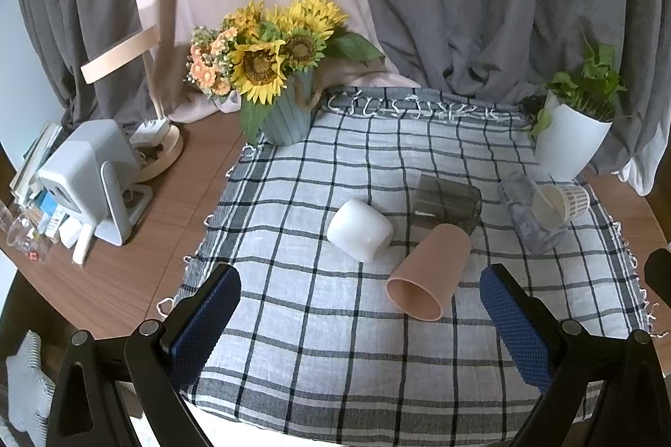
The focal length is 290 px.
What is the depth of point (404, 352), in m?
0.288
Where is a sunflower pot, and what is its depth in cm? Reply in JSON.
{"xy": [285, 125], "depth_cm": 52.0}
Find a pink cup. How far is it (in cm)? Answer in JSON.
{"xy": [422, 286], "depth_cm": 27.5}
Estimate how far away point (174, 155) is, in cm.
53.8
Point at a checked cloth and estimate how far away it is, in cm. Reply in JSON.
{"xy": [314, 354], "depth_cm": 28.8}
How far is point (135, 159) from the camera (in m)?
0.404
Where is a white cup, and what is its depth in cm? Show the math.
Location: (359, 228)
Edge pixels: (346, 253), (375, 210)
Size in pixels = √((375 − 346)² + (253 − 210)²) = 52 px
Physical size ≈ 6.5 cm
Depth = focal length × physical size / size in pixels = 290 × 6.5 / 52 = 36.2 cm
